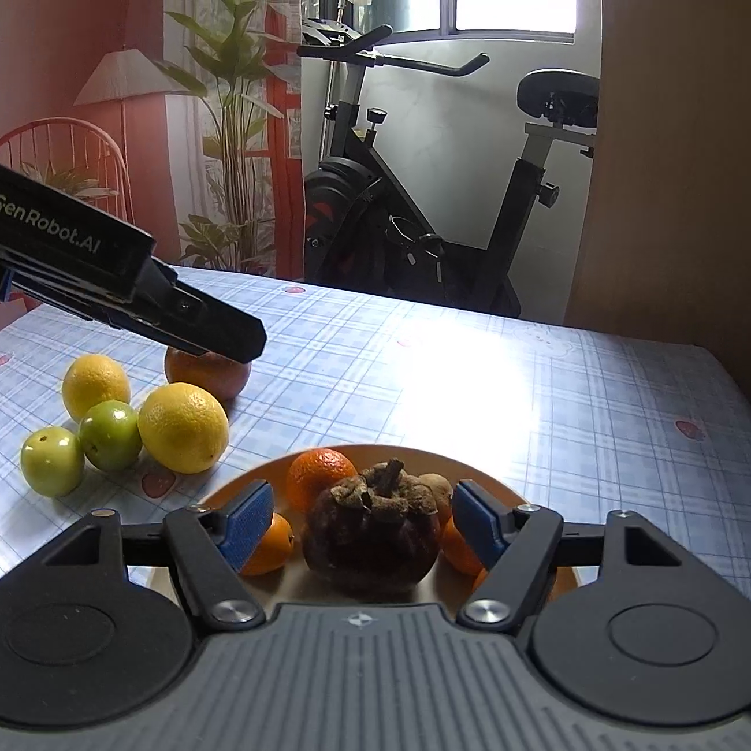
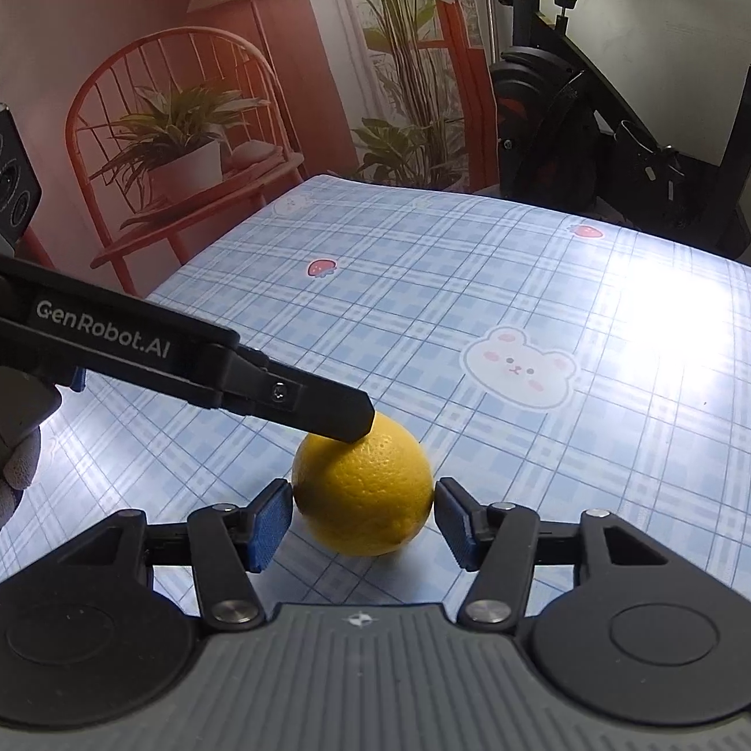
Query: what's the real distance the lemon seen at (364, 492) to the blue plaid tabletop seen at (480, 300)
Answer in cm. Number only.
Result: 18.2
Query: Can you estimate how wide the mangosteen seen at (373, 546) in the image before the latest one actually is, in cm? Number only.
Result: 5.5
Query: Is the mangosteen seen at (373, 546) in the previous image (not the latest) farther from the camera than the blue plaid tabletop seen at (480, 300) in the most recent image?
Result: no
